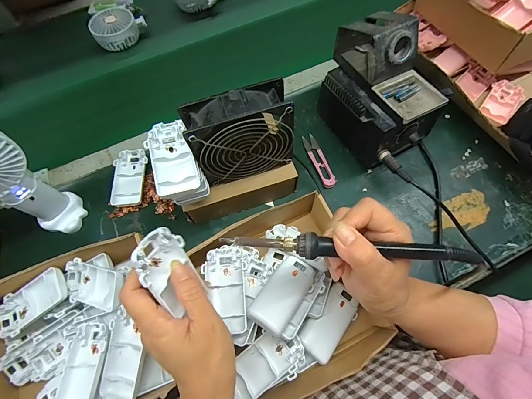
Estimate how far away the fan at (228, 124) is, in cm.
34.6
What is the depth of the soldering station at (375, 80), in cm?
41.2
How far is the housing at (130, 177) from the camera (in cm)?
44.8
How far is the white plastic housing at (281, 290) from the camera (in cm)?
32.5
